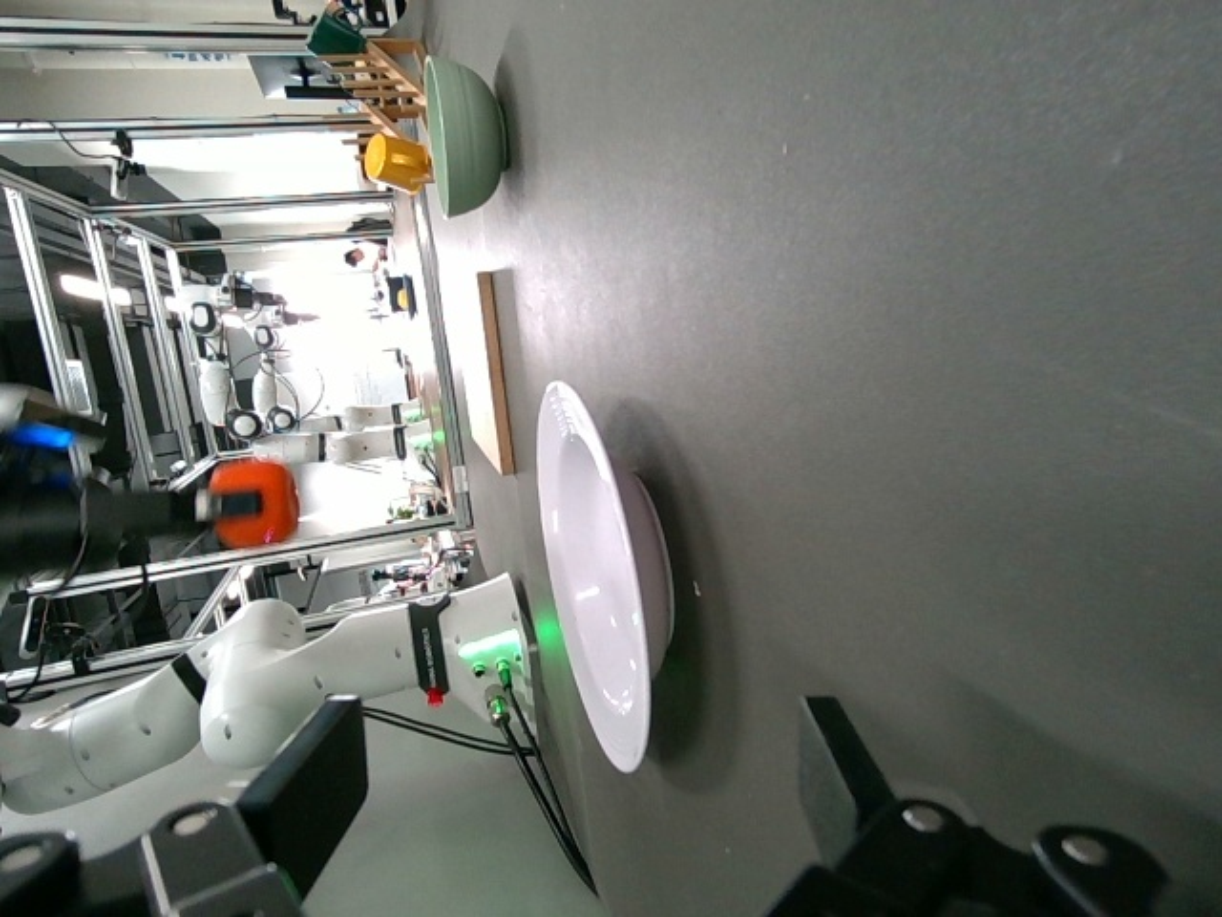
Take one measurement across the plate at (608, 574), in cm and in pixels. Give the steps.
Real span ≈ 18.1 cm
Edge pixels: (578, 394), (643, 761)
Apparent span = √((643 - 578)² + (761 - 394)²) = 373 px
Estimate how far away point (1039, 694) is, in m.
0.16
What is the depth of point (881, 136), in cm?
18.1
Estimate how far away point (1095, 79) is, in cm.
12.6
